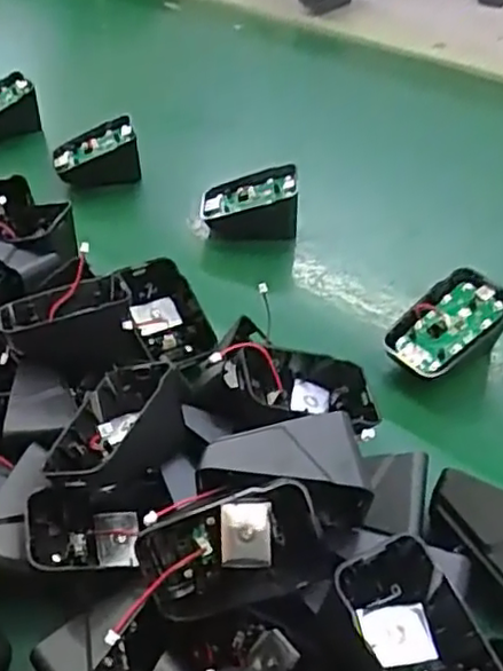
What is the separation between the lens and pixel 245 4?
3.159ft

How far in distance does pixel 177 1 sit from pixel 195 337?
692 millimetres

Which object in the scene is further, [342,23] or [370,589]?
[342,23]

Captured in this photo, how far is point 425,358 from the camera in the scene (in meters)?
0.405

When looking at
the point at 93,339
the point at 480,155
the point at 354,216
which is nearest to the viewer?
the point at 93,339

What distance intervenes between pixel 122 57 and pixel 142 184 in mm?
527

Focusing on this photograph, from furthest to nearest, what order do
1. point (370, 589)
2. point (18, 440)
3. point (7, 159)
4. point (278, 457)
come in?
point (7, 159) → point (18, 440) → point (278, 457) → point (370, 589)

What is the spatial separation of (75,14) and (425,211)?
0.507 metres

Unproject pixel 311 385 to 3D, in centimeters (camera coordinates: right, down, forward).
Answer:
(3.0, 2.6, 37.0)

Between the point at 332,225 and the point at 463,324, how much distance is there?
1.576 feet

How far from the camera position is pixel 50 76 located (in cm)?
105.2

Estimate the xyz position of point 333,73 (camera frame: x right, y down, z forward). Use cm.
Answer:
(8.2, -26.6, 77.0)

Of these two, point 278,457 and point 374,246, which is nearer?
point 278,457

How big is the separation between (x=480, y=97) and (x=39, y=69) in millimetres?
631

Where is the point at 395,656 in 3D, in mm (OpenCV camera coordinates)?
(50, 111, 240)

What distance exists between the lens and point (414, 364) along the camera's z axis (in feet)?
1.336

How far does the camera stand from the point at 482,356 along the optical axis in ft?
1.400

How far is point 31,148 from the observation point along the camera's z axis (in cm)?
64.2

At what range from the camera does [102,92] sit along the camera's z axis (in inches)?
42.38

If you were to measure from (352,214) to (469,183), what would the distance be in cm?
13.6

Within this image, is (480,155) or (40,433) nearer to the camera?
(40,433)

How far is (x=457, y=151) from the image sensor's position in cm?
76.5

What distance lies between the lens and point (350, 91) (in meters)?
0.778
